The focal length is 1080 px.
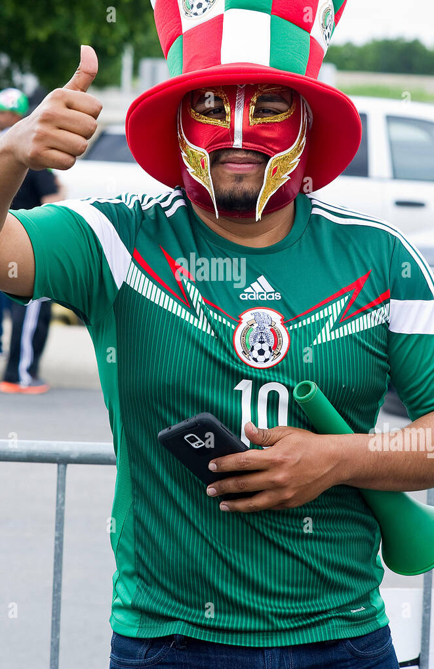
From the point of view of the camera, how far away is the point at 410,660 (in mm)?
2734

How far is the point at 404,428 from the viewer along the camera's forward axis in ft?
6.71

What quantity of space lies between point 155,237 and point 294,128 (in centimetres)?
36

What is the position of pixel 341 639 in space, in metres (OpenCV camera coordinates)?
(0.23, 0.57, 2.05)

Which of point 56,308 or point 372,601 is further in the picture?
point 56,308

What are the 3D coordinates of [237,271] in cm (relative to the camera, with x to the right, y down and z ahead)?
(4, -12, 203)

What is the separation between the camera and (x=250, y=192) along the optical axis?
2050 millimetres

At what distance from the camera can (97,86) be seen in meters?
27.5

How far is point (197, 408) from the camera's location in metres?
1.99

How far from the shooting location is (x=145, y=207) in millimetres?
2100

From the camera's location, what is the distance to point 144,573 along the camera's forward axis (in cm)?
206

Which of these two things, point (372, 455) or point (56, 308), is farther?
point (56, 308)

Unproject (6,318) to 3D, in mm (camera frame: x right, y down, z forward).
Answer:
(-2250, -172, 11604)

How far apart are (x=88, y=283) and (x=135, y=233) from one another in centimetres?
14

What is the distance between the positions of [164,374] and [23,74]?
2368 centimetres

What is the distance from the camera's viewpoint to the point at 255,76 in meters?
1.99

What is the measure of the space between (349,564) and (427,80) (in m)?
50.7

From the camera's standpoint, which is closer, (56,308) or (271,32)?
(271,32)

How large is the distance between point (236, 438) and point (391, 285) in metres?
0.43

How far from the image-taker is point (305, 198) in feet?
7.30

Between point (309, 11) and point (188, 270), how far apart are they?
57cm
